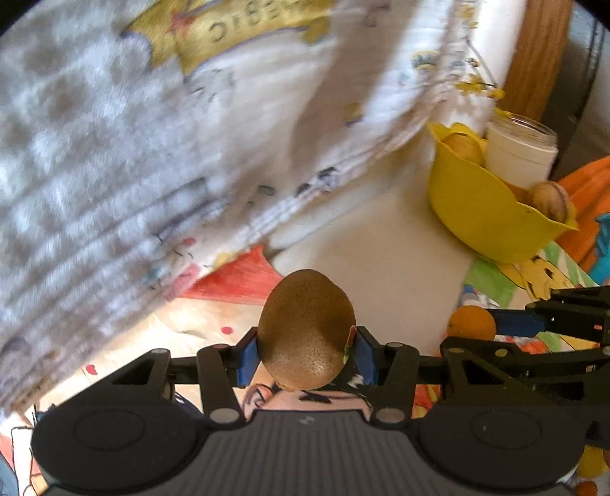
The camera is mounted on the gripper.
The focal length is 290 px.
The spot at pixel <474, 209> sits nine inches from the camera.
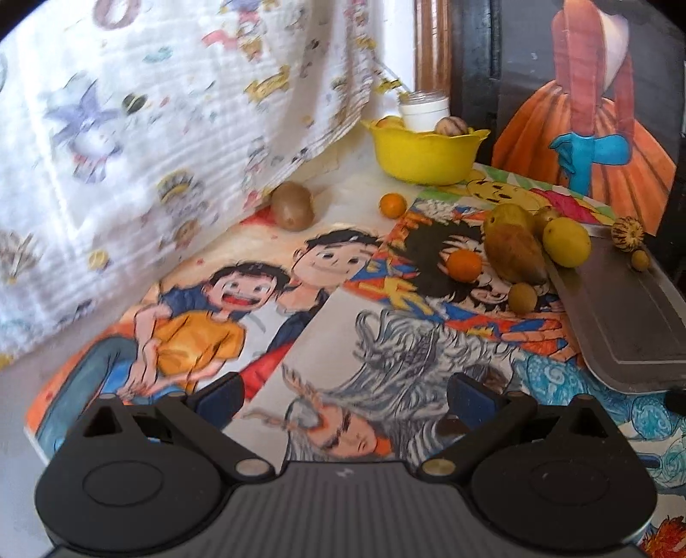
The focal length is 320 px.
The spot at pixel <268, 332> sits nine inches from the camera.
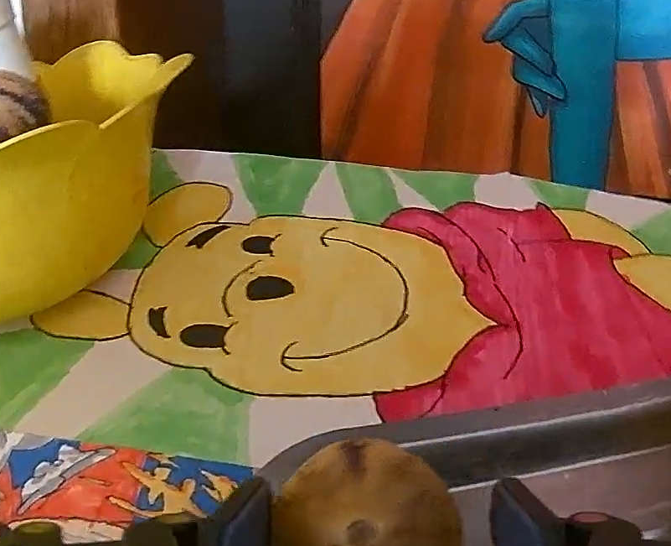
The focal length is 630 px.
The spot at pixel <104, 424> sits nine inches from the camera.
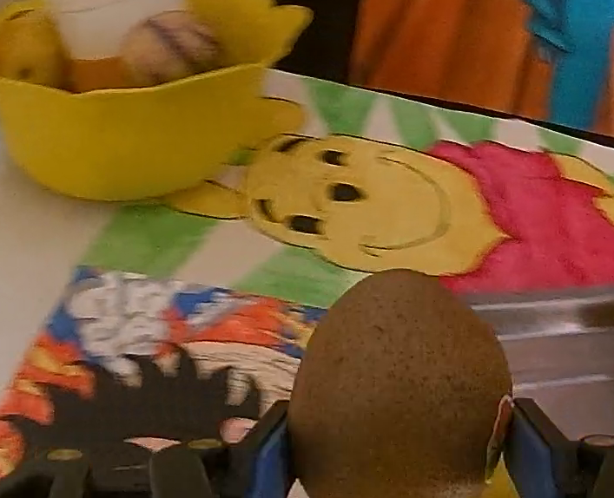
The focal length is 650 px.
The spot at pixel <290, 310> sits thirteen inches from the camera.
